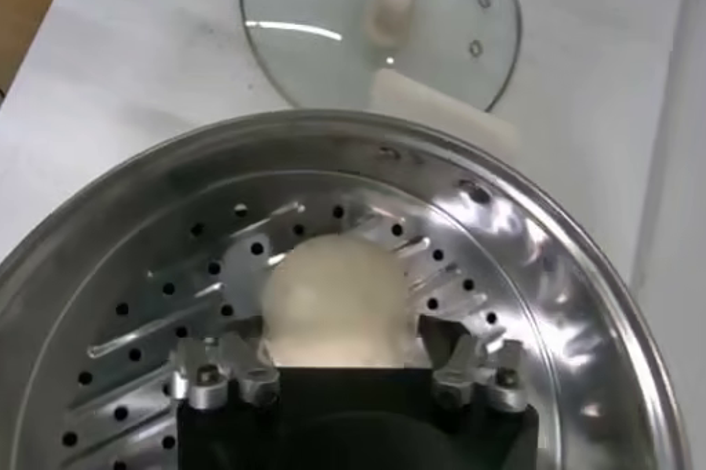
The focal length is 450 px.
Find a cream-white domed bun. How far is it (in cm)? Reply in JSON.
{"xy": [338, 323], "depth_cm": 20.1}
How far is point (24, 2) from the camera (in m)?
1.041
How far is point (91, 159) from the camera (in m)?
0.377
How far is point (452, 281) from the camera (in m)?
0.251
